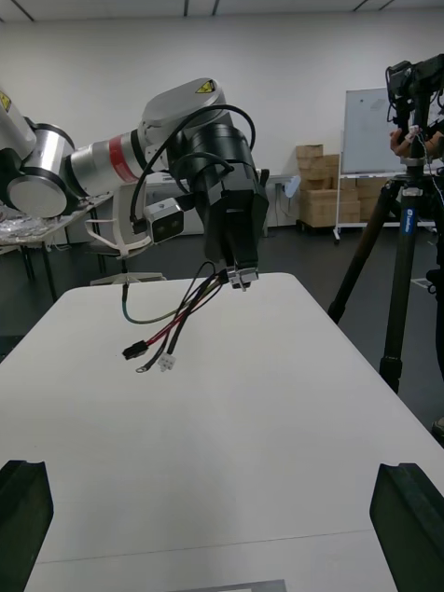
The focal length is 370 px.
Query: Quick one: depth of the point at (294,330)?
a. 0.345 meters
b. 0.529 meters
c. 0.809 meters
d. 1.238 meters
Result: c
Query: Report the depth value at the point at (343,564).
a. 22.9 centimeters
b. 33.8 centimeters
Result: b
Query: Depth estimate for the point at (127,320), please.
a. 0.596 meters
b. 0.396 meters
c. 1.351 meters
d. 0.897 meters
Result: d
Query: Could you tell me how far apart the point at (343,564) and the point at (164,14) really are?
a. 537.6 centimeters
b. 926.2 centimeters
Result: a
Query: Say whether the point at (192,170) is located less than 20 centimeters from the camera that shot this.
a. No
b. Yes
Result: a
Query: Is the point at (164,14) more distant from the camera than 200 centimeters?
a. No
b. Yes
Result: b
